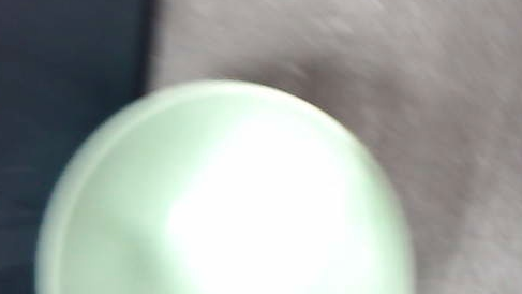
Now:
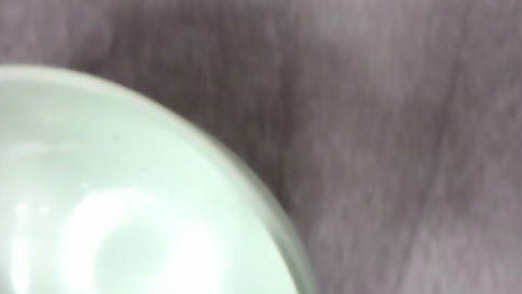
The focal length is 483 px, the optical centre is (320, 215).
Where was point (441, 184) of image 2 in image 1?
[487, 228]
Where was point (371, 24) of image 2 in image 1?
[438, 114]
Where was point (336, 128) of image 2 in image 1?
[409, 184]
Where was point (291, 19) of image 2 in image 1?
[380, 109]
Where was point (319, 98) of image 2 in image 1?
[398, 162]
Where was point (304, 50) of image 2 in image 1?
[389, 130]
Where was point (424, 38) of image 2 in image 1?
[476, 125]
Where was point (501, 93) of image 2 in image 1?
out of view
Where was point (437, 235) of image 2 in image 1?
[484, 266]
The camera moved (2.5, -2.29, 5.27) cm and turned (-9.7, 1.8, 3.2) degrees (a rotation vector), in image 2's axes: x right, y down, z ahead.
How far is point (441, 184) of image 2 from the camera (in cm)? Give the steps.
Same point in image 1: (487, 228)
Lens distortion: small
With the camera's turn undone = (487, 228) rotated by (9.7, -1.8, -3.2) degrees = (470, 137)
Shift in y = 137 - 184 = -47 px
Pixels from centre = 137 - 215 = -78 px
Depth = (focal length * move down - pixels from centre * move ahead) / shift = (483 * (-2.29) - (-78) * 5.27) / (-47) = (-1106.07 - (-411.06)) / (-47) = -695.01 / (-47) = 14.8 cm
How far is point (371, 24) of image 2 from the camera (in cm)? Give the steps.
Same point in image 1: (438, 114)
Lens distortion: small
With the camera's turn undone = (438, 114) rotated by (9.7, -1.8, -3.2) degrees = (419, 19)
Shift in x = 419 - 371 = 48 px
Pixels from centre = 419 - 320 = 99 px
Depth = (focal length * move right - pixels from centre * move ahead) / shift = (483 * 2.5 - 99 * 5.27) / 48 = (1207.5 - 521.73) / 48 = 685.77 / 48 = 14.3 cm
